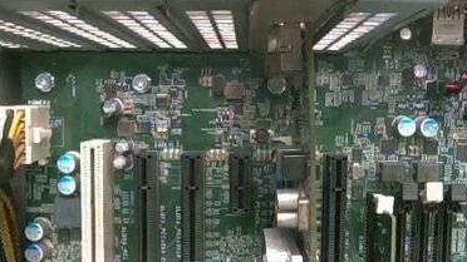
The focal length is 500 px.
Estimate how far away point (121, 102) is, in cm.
21.4
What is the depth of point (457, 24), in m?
0.198
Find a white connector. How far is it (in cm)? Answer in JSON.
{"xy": [97, 152], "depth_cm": 20.2}
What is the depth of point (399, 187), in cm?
20.6
